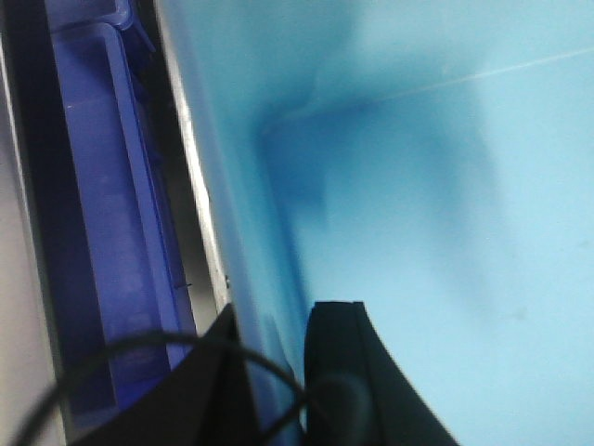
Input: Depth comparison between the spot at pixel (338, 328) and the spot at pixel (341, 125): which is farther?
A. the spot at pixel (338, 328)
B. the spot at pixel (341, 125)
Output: B.
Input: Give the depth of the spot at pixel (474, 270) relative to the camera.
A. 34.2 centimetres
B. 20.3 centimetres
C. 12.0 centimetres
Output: B.
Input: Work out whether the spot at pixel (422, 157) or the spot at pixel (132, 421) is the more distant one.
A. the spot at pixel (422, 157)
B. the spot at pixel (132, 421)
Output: A.
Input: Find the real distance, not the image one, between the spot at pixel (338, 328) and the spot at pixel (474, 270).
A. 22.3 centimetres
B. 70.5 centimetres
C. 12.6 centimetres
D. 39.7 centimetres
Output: C.
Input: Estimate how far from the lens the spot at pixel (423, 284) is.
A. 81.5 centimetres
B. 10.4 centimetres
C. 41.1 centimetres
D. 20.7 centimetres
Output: D.
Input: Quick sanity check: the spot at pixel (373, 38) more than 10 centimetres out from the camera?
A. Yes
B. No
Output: A.
